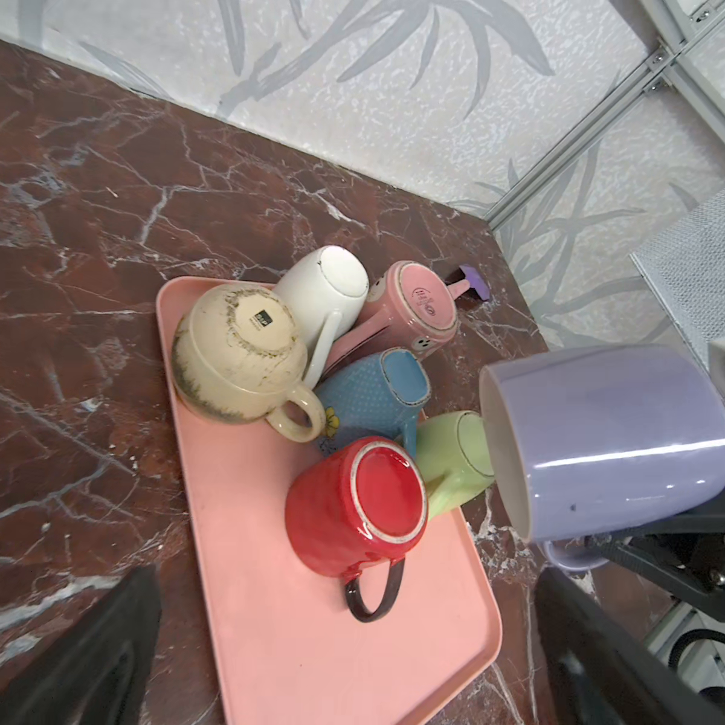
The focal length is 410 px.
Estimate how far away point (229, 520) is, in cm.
31.0
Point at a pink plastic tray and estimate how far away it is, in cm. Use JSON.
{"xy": [307, 666], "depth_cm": 29.6}
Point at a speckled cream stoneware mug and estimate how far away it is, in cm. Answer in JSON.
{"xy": [238, 345], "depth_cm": 27.9}
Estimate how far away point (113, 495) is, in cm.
27.8
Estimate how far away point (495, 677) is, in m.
0.383
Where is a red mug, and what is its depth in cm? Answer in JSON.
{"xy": [355, 504], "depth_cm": 28.0}
